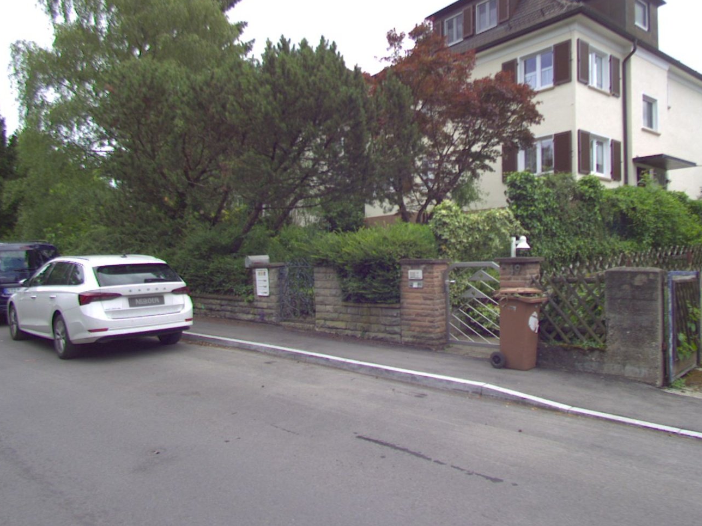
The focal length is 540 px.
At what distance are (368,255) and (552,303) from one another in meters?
2.94

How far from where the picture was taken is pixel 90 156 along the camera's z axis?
21.5 m

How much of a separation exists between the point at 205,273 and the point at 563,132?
459 inches

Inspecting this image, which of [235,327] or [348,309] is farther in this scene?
[235,327]

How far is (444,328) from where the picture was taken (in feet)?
25.6

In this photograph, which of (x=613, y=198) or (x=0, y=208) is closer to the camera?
(x=613, y=198)

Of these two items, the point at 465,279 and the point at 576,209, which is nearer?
the point at 465,279

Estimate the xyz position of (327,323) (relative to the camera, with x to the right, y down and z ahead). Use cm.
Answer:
(-39, 98, 915)

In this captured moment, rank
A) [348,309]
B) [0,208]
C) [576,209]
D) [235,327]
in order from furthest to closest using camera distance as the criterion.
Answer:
1. [0,208]
2. [576,209]
3. [235,327]
4. [348,309]

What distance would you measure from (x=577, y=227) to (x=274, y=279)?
626 centimetres

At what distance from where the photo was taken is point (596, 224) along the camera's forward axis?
11.5 m

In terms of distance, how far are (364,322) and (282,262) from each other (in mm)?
3785

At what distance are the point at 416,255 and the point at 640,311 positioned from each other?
341 centimetres

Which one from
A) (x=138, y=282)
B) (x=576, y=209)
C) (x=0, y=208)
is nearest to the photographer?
(x=138, y=282)

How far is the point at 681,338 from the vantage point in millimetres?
5730

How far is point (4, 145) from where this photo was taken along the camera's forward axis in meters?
25.5

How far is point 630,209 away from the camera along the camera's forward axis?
12.6 metres

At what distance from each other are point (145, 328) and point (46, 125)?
15.3m

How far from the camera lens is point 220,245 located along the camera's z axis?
11480 mm

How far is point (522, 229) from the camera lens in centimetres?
982

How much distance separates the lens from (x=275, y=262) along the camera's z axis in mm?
11284

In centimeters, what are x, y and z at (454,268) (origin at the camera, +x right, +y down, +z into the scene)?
(149, 8, 774)

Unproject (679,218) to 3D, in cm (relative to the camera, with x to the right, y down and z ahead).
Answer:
(814, -107, 1308)
